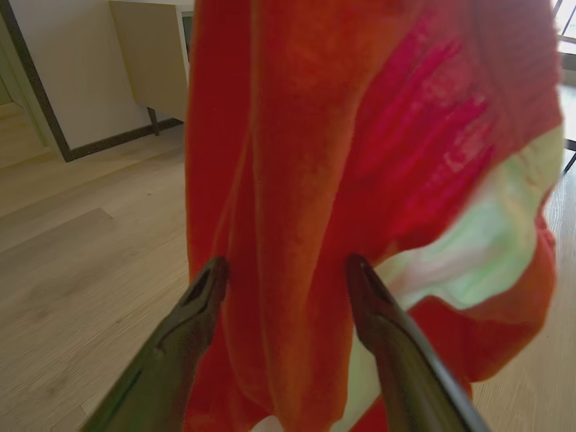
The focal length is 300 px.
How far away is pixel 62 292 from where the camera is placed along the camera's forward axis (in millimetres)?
691

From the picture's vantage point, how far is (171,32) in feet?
3.117

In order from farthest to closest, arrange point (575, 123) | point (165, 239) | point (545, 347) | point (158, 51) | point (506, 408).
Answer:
point (575, 123) > point (158, 51) > point (165, 239) > point (545, 347) > point (506, 408)

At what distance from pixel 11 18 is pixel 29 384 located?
1.100 metres

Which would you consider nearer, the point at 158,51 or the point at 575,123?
the point at 158,51

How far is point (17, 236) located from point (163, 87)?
691 mm

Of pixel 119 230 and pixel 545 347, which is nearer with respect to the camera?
pixel 545 347

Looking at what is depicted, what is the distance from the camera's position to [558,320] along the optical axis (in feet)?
2.151

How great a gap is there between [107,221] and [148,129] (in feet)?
2.212

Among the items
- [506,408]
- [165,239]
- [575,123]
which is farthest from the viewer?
[575,123]

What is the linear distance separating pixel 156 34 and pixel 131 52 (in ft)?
0.669

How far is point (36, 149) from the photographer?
50.56 inches

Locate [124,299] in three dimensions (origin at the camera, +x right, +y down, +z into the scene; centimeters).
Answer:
(-37.9, 19.3, 68.0)

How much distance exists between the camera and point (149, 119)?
1399mm

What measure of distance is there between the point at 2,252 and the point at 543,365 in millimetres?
1337

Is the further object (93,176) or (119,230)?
(93,176)

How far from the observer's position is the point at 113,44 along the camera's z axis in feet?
3.757

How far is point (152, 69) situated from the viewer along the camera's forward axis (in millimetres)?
1095

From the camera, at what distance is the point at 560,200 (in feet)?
3.408

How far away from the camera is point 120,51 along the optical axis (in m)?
1.179

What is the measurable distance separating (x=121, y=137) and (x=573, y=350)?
1663 millimetres

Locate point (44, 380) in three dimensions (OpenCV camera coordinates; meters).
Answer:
(-0.451, 0.305, 0.525)

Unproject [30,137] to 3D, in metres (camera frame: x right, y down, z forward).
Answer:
(-1.257, -0.386, 1.395)
